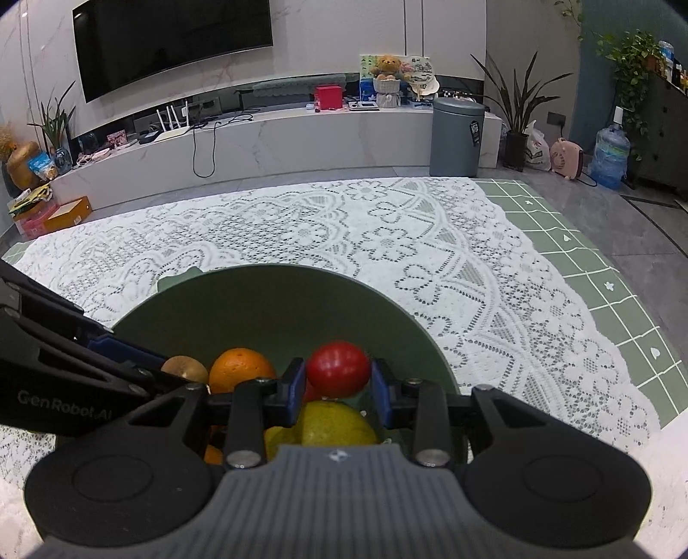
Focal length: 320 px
Prompt: Looking at this photo, what's the depth of the green checked mat seen at column 602, row 267?
Response: 29.6 centimeters

Prompt: Where along the depth axis is the yellow-green fruit seen at column 336, row 424, counting from the camera?
Response: 13.7 centimeters

Prompt: How far does the camera sit from the red tomato seen at column 338, row 369?
Response: 13.6 centimeters

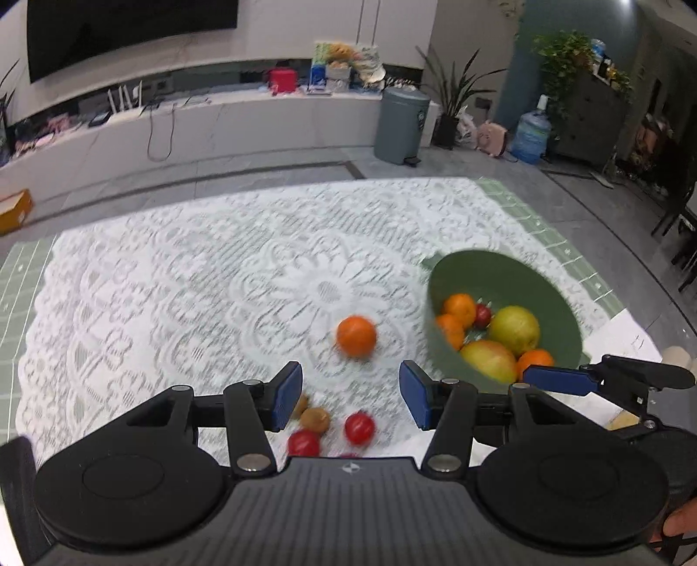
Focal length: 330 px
Prompt: Looking at this photo, what's the depth of the loose orange seen at column 356, row 336?
Response: 32.6 centimeters

Prompt: Where along the depth axis is the red-yellow mango-like fruit seen at column 489, row 359, counting from the camera?
Response: 29.9 centimeters

Prompt: How far does the camera sit from the spot at column 164, row 264?
Response: 40.6 centimeters

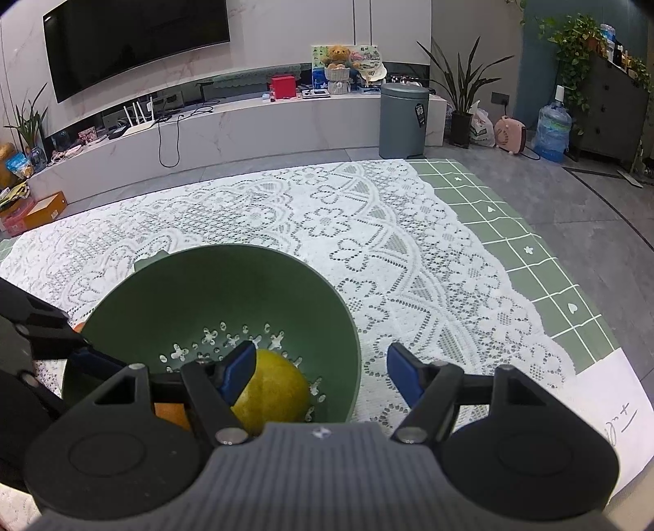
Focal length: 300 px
Prompt: Looking at this photo, what's the depth of the green checked mat seen at column 511, row 245?
Response: 33.8 centimeters

Prompt: Where along the depth axis is the yellow pear seen at column 274, row 392, counting from the camera?
Response: 16.4 centimeters

Prompt: How far does the camera sit from the spot at column 433, row 95?
Response: 150.2 centimeters

